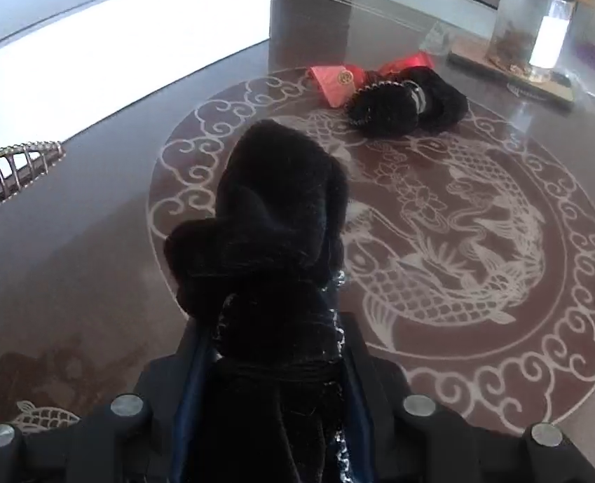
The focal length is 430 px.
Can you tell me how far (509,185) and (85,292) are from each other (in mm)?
314

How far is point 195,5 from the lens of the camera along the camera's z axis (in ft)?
1.078

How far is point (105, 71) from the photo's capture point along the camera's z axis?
0.298 meters

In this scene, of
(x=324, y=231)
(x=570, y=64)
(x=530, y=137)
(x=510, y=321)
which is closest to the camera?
(x=324, y=231)

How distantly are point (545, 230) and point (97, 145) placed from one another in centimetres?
35.2

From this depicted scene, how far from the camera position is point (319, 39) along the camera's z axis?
17.51 inches

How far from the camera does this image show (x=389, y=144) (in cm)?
33.2

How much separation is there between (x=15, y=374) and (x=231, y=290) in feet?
0.561

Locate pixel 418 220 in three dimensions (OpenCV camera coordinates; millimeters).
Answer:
(81, -13, 284)

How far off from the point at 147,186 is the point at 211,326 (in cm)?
20.6

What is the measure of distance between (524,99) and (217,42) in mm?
331

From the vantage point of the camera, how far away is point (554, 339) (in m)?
0.231

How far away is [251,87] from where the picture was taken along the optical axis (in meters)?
0.370

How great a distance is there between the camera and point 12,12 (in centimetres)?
41.3

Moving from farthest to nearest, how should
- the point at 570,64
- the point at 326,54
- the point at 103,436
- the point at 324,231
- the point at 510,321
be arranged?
1. the point at 570,64
2. the point at 326,54
3. the point at 510,321
4. the point at 324,231
5. the point at 103,436

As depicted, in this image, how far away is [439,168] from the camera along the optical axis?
1.051 feet

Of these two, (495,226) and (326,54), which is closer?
(495,226)

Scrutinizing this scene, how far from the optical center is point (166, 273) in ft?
0.794

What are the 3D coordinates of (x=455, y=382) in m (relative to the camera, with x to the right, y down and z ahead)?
(0.085, 0.076, 0.214)

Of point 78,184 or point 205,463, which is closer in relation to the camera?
point 205,463

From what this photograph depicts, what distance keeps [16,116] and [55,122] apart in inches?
1.39

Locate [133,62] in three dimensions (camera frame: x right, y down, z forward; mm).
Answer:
(-134, -147, 315)

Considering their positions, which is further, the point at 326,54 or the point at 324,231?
the point at 326,54
